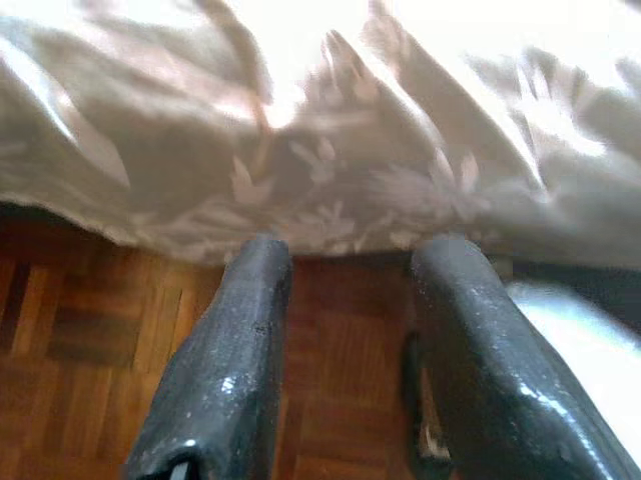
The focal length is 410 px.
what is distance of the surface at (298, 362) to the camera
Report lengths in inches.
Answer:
25.6 in.
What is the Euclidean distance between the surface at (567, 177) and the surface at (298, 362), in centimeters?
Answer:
54.0 cm.
